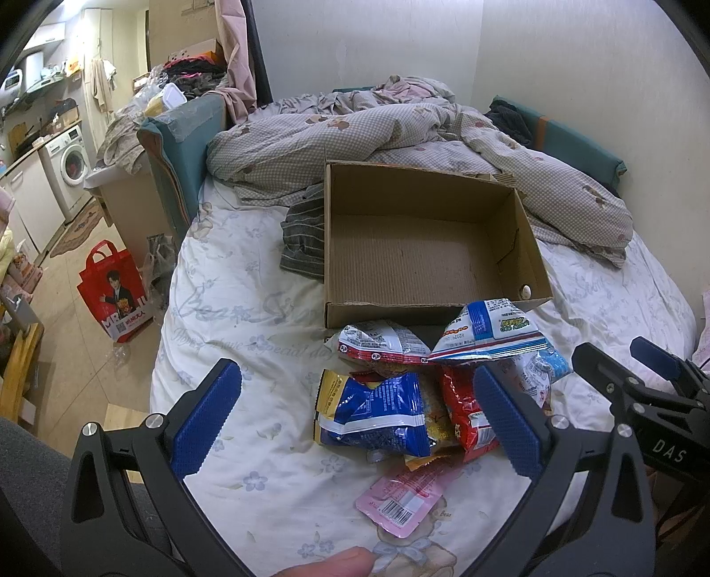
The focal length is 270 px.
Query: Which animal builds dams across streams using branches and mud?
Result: The beaver
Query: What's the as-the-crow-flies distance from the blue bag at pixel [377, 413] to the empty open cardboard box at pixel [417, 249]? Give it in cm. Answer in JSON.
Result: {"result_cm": 26.3}
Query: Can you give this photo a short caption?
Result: Snack packets piled on a bed
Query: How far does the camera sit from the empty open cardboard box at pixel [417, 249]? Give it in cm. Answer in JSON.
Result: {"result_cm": 39.7}
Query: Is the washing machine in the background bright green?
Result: No, it's white.
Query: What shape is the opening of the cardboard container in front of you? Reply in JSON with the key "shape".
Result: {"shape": "rectangular"}
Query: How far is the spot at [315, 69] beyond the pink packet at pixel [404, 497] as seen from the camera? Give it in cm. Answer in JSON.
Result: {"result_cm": 103.2}
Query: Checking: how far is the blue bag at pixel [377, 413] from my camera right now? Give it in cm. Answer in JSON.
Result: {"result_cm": 19.8}
